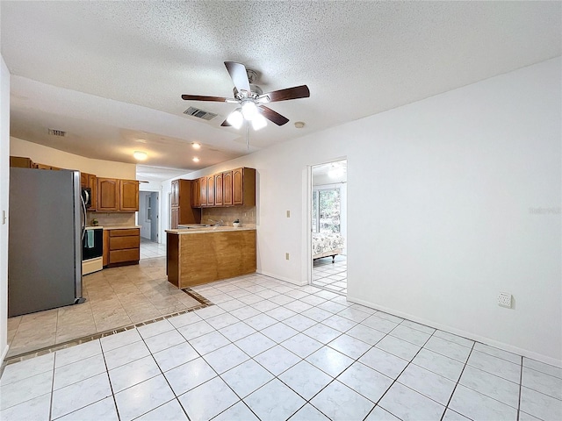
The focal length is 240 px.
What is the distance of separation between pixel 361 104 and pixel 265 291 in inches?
114

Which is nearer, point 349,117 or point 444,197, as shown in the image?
point 444,197

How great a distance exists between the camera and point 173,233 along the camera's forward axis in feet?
12.9

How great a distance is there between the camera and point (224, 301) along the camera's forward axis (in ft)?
10.8

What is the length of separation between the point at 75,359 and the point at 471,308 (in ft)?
11.8

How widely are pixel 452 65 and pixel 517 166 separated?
1.05 meters

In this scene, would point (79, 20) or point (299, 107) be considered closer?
point (79, 20)

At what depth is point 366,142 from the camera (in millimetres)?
3178

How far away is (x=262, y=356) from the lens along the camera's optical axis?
204 cm

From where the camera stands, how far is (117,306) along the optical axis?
3.11 metres

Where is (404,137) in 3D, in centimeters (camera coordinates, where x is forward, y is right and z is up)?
(282, 145, 86)

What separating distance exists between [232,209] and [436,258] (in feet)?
14.2

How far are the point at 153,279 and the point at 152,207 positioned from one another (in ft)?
23.8

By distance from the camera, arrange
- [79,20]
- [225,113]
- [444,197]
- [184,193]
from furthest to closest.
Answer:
1. [184,193]
2. [225,113]
3. [444,197]
4. [79,20]

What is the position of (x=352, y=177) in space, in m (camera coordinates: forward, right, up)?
(3.32, 0.99, 0.46)

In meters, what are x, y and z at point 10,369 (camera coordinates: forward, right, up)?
(1.86, -2.09, -1.23)

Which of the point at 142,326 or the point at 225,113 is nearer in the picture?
the point at 142,326

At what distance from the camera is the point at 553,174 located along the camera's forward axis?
76.9 inches

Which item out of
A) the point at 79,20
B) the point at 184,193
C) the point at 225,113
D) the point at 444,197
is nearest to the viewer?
the point at 79,20

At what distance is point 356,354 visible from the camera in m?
2.07

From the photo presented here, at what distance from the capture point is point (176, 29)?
1661 mm

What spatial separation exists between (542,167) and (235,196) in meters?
4.30

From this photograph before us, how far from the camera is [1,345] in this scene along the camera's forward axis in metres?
1.94
